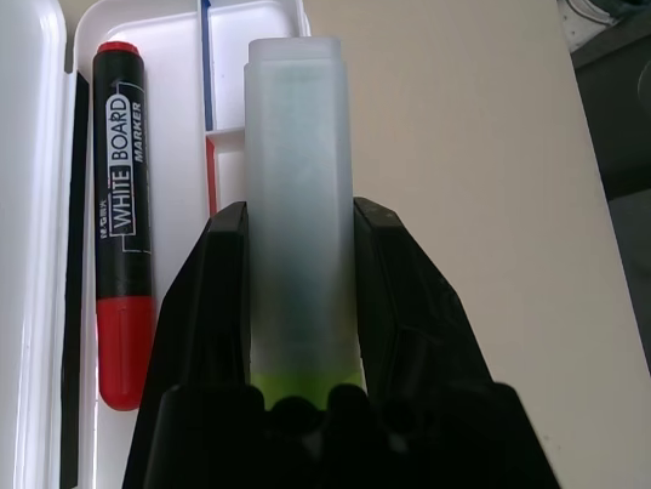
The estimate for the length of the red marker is 12.3 centimetres.
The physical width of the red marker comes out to 1.7 centimetres.
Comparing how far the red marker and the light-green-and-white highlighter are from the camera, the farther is the red marker.
